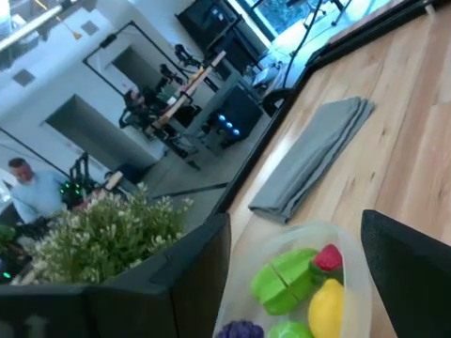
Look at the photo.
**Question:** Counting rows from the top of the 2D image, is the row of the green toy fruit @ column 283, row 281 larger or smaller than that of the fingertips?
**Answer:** Larger

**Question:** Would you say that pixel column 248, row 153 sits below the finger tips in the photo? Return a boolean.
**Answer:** False

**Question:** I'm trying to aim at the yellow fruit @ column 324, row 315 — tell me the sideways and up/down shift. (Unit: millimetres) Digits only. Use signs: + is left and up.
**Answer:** (-34, -127)

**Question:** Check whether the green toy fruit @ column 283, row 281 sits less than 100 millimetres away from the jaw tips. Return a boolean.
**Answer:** False

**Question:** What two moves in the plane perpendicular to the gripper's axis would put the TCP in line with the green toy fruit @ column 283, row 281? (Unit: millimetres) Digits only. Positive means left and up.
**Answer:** (-6, -142)

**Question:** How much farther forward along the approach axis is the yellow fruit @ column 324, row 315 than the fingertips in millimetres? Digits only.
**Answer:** 83

